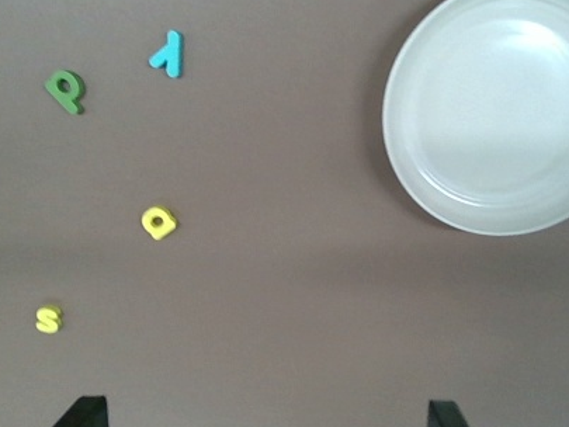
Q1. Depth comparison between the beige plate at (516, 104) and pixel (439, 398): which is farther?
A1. Pixel (439, 398)

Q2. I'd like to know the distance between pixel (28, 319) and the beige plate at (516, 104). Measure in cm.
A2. Roughly 47.4 centimetres

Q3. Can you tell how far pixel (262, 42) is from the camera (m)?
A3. Roughly 0.426 metres

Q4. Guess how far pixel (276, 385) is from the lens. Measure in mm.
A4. Roughly 526 millimetres

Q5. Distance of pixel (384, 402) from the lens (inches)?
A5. Roughly 20.6 inches

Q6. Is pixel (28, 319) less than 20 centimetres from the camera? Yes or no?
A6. No

